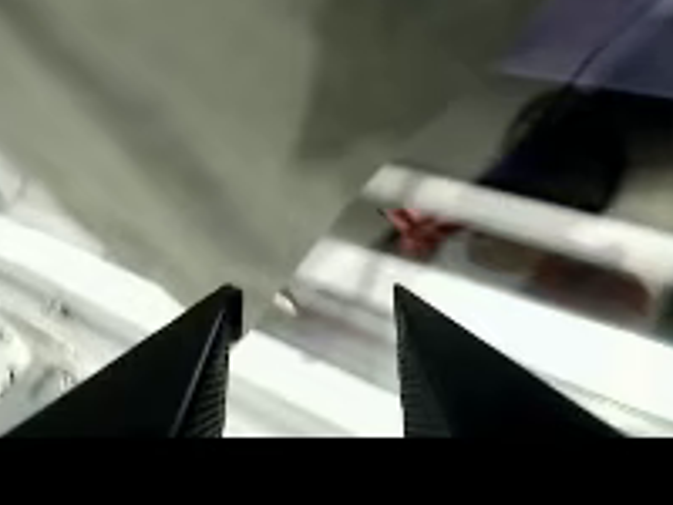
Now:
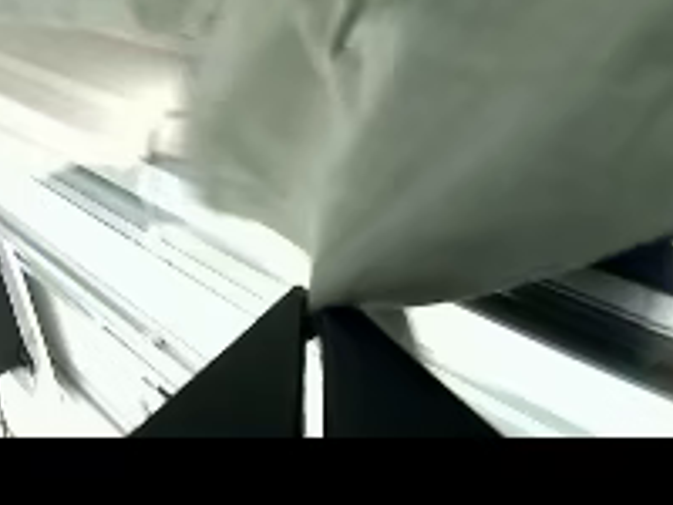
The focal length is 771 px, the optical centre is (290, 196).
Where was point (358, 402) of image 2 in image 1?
on the gripper
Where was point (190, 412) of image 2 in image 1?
on the gripper
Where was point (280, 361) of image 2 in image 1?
on the gripper
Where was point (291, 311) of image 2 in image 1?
on the gripper
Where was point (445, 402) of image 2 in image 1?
on the gripper
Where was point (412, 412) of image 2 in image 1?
on the gripper
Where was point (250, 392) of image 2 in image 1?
on the gripper
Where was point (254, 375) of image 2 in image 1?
on the gripper
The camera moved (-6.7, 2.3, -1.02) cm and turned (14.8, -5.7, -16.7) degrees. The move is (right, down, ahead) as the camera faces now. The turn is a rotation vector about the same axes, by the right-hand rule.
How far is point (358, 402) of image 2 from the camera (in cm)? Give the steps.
In image 1: it moves with the camera, so can't triangulate
Depth ≈ 11.3 cm
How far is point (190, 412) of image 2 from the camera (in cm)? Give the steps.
In image 1: it moves with the camera, so can't triangulate
Depth ≈ 10.8 cm
